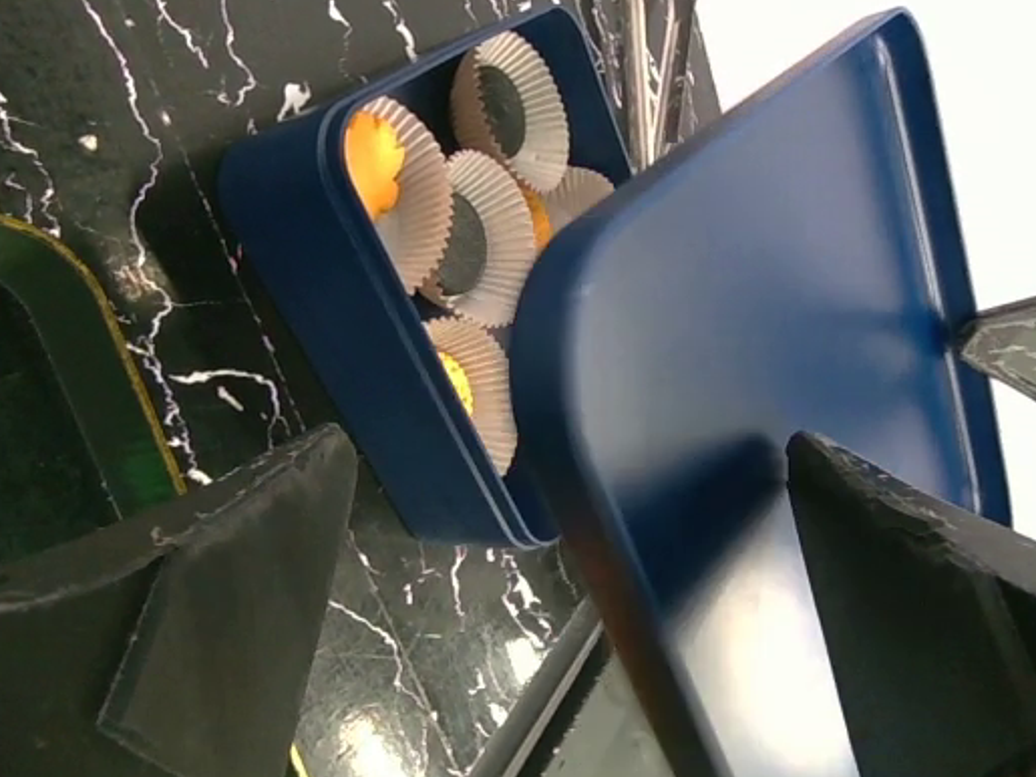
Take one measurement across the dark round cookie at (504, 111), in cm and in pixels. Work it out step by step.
Real span ≈ 4.2 cm
Edge pixels: (493, 67), (515, 153)
Span in the image = √((515 - 493)² + (153 - 67)²) = 89 px
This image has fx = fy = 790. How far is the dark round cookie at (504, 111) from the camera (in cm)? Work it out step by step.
Depth = focal length · real span / span in the image = 790 · 4.2 / 89 = 37.3 cm
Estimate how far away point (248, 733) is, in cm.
10.3
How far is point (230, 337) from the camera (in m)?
0.263
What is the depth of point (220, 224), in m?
0.264
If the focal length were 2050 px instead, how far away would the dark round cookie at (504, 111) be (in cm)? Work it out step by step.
Depth = focal length · real span / span in the image = 2050 · 4.2 / 89 = 96.7 cm
